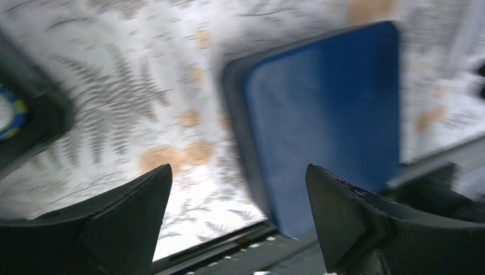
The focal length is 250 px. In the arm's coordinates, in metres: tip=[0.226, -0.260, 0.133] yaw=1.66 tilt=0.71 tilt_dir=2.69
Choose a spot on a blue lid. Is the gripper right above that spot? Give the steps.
Blue lid: pixel (320, 93)
Spot straight below the gripper: (194, 128)
Gap right in the image ≈ 0.099 m
Gap up in the image ≈ 0.039 m
Image right, in the arm's axes = (cos(yaw), sin(yaw)) = (cos(1.66), sin(1.66)) = (-0.089, 0.996)
Image up, in the arm's axes = (-sin(yaw), cos(yaw)) = (-0.996, -0.089)
Move = gap right × image right + gap up × image up = 0.099 × (-0.089, 0.996) + 0.039 × (-0.996, -0.089) = (-0.048, 0.095) m
Goal = tip + move = (0.226, -0.260) + (-0.048, 0.095) = (0.178, -0.165) m
Length of the move = √((-0.048)² + 0.095²) = 0.106 m
Lined up (within 0.02 m)? 0.106 ≥ 0.02, so no
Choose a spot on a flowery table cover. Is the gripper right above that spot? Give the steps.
Flowery table cover: pixel (134, 54)
Spot straight below the gripper: (194, 128)
Gap right in the image ≈ -0.051 m
Gap up in the image ≈ 0.073 m
Image right, in the arm's axes = (cos(yaw), sin(yaw)) = (cos(1.66), sin(1.66)) = (-0.089, 0.996)
Image up, in the arm's axes = (-sin(yaw), cos(yaw)) = (-0.996, -0.089)
Move = gap right × image right + gap up × image up = -0.051 × (-0.089, 0.996) + 0.073 × (-0.996, -0.089) = (-0.068, -0.057) m
Goal = tip + move = (0.226, -0.260) + (-0.068, -0.057) = (0.158, -0.317) m
Length of the move = √((-0.068)² + (-0.057)²) = 0.089 m
Lined up (within 0.02 m)? 0.089 ≥ 0.02, so no
